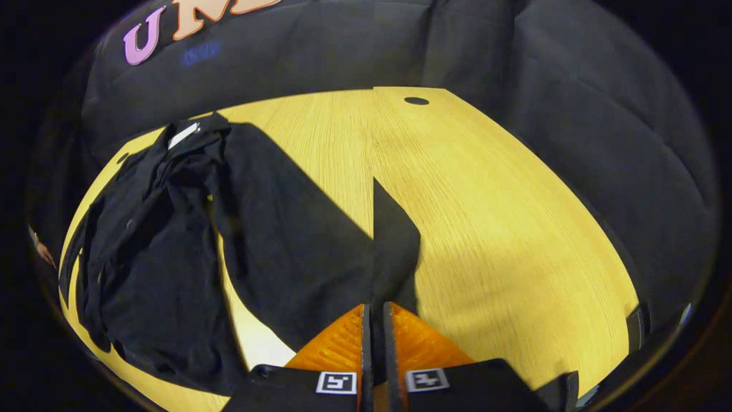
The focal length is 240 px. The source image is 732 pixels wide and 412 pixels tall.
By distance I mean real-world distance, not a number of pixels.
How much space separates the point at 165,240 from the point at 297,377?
0.748 feet

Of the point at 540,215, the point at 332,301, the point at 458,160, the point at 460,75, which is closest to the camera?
the point at 332,301

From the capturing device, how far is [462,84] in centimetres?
64.8

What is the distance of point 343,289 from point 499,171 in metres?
0.25

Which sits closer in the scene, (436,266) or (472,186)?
(436,266)

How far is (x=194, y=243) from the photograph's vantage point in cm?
18.5

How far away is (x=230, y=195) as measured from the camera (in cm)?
22.4

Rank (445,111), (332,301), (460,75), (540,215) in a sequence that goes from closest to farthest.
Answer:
(332,301) → (540,215) → (445,111) → (460,75)

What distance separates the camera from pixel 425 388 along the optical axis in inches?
2.09

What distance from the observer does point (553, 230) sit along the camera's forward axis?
197mm

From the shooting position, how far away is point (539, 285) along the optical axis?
0.15 meters

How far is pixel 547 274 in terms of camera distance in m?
0.16

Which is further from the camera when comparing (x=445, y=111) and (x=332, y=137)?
(x=445, y=111)

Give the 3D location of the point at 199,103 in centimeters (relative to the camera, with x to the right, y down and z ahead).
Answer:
(-53.9, -39.9, 56.1)

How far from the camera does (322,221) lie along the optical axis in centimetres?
20.6

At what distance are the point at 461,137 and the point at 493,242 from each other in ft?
0.70

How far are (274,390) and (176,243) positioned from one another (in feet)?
0.69

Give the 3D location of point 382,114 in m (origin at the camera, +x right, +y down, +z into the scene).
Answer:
(0.029, -0.185, 0.392)

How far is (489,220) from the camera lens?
21.1 centimetres

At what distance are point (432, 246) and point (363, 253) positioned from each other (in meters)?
0.06

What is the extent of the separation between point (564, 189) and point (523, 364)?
0.27m

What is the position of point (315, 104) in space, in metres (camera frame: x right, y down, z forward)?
(-0.101, -0.239, 0.439)

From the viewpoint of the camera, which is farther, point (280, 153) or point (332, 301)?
point (280, 153)
